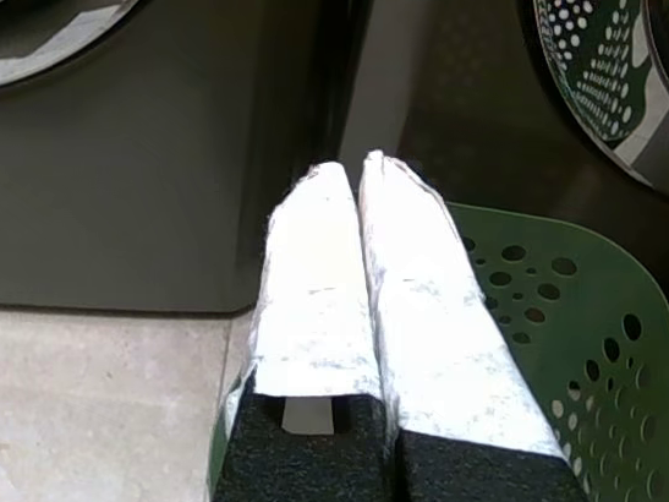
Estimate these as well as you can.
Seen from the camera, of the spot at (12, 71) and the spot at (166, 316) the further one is the spot at (166, 316).
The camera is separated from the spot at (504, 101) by 586 mm.
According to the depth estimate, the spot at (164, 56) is 572 mm from the camera.
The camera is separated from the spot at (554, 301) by 632 mm.
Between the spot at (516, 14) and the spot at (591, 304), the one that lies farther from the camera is the spot at (591, 304).
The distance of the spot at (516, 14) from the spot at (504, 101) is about 81 mm.
